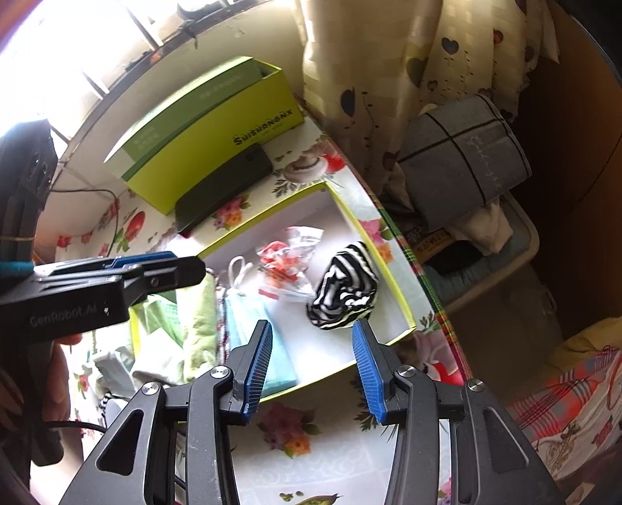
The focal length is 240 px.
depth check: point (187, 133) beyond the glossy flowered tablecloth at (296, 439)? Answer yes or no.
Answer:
Yes
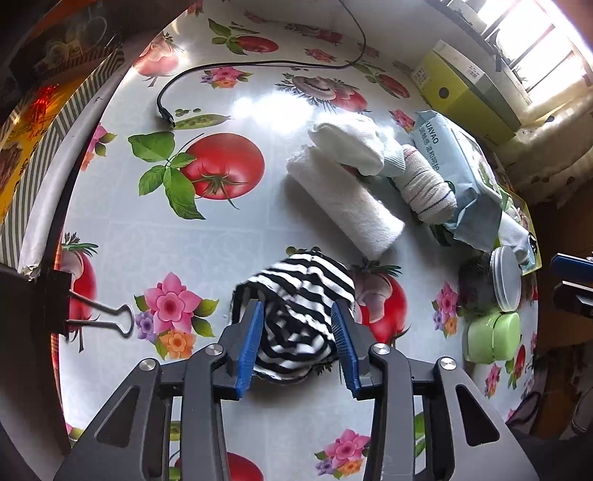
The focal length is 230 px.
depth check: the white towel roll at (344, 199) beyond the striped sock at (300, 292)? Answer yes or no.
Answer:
Yes
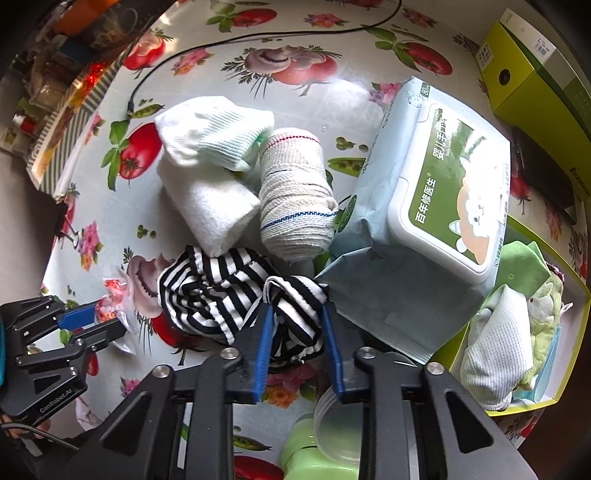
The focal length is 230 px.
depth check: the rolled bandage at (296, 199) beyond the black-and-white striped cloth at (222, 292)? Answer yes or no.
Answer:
No
